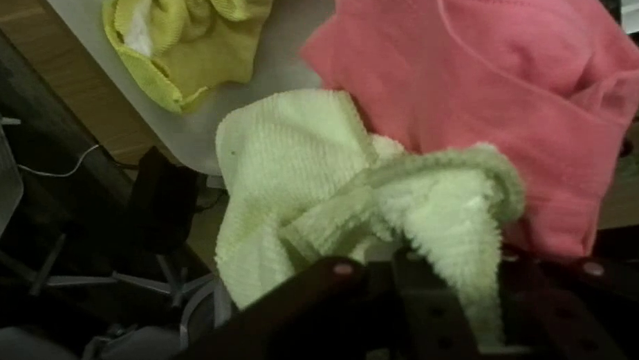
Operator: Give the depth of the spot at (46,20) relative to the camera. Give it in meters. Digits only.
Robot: 0.7
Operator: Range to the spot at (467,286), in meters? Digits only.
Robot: 0.1
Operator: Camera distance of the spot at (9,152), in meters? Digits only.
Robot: 2.1
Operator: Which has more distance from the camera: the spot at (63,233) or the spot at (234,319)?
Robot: spot at (63,233)
